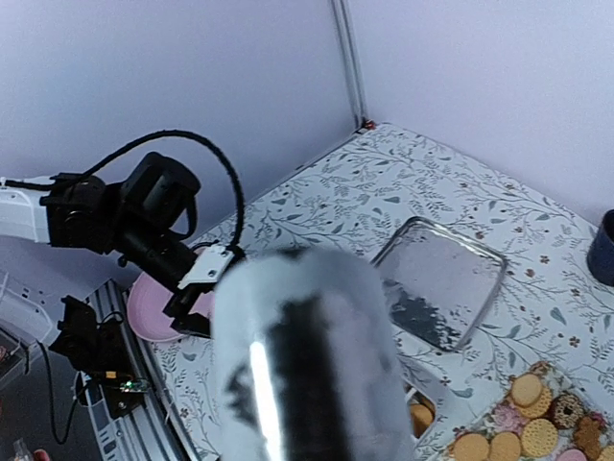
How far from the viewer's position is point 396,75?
2.160 feet

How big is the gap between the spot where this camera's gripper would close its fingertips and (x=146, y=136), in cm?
31.0

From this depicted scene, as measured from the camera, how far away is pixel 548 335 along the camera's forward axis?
0.339 metres

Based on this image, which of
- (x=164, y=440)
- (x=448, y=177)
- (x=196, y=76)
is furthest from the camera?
(x=448, y=177)

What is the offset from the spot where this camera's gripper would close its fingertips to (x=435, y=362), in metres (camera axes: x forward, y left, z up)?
(0.275, -0.159, -0.117)

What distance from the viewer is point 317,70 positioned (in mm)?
700

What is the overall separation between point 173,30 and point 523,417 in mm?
775

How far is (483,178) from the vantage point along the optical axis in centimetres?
57.0

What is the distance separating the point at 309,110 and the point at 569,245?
24.32 inches

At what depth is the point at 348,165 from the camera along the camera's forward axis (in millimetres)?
691

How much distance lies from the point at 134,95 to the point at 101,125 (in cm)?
8.0

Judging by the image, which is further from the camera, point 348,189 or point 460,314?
point 348,189

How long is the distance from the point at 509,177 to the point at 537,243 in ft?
0.561

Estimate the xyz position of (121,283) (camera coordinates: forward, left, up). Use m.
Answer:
(0.648, 0.420, -0.125)

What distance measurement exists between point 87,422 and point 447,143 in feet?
2.908

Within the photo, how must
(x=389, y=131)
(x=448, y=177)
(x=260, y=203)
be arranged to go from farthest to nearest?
1. (x=389, y=131)
2. (x=260, y=203)
3. (x=448, y=177)

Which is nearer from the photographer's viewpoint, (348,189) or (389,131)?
(348,189)

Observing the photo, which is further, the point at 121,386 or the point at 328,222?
the point at 328,222

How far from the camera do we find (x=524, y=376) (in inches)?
11.85

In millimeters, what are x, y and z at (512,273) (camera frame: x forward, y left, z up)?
(419, -305, -67)

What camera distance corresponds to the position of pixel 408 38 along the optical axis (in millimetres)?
565

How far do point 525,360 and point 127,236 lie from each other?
0.501 metres

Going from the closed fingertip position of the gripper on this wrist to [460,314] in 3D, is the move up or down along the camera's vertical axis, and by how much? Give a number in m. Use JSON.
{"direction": "down", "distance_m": 0.064}

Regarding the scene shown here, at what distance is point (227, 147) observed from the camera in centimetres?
66.2

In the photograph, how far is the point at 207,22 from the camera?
499mm

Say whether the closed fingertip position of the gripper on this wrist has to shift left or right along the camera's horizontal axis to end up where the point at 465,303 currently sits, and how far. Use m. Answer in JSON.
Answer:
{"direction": "right", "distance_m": 0.217}

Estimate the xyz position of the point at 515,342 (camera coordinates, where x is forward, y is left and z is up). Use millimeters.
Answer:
(351, -272, -149)
